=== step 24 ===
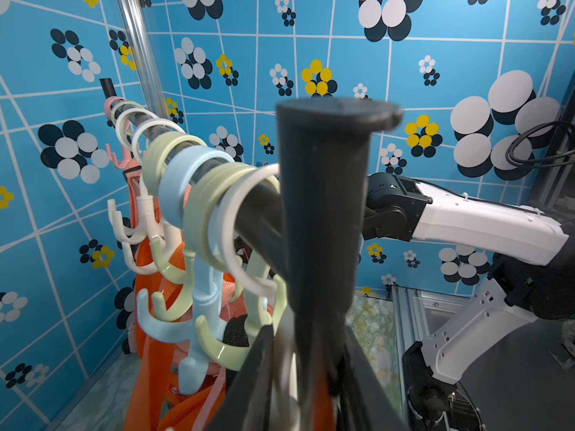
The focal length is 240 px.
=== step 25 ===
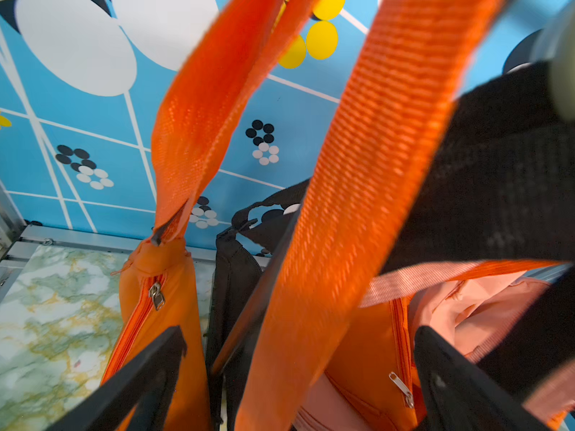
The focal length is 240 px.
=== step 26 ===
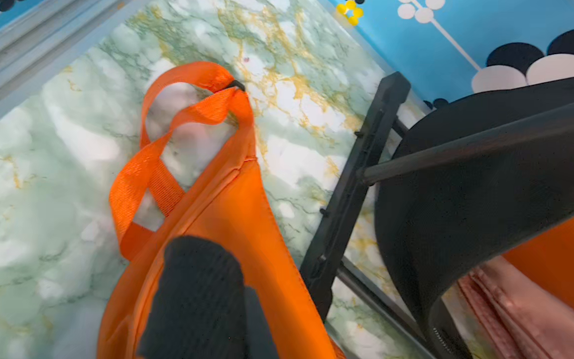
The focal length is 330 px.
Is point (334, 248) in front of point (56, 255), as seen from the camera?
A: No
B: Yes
A: No
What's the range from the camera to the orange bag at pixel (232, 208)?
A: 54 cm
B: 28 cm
B: 28 cm
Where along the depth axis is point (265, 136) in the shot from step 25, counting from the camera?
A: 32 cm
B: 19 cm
A: 32 cm
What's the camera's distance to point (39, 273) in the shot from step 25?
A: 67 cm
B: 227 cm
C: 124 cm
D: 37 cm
D: 37 cm
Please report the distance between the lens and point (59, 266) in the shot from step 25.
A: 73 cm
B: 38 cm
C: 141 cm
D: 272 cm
B: 38 cm
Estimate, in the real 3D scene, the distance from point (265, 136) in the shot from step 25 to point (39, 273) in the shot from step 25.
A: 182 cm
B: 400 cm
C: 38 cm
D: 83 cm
C: 38 cm
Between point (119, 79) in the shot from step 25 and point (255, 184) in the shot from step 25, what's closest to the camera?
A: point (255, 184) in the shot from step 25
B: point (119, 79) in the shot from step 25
B: point (119, 79) in the shot from step 25
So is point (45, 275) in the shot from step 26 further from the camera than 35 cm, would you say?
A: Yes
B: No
B: No
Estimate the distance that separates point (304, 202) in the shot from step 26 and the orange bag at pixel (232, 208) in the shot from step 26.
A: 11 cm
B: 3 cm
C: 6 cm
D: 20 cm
A: 11 cm
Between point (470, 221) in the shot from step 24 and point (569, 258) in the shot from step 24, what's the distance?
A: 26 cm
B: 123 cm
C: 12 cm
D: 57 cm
C: 12 cm
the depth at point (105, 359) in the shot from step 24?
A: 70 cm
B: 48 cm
A: 70 cm
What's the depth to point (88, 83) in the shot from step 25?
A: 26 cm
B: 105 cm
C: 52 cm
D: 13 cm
A: 26 cm
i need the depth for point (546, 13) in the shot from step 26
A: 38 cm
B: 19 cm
A: 38 cm
